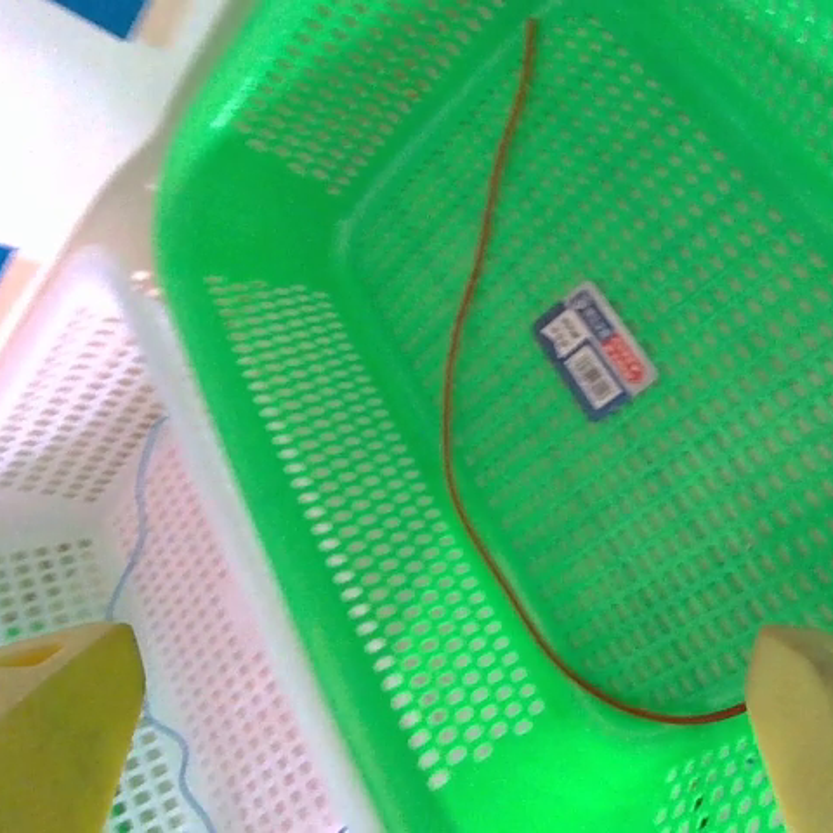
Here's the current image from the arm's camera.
Would getting the label to the white perforated plastic basket at [70, 452] involve moving it closer to the camera or farther from the camera? -> farther
Going by the photo, to move the label to where the white perforated plastic basket at [70, 452] is, would you go right or left? -> left
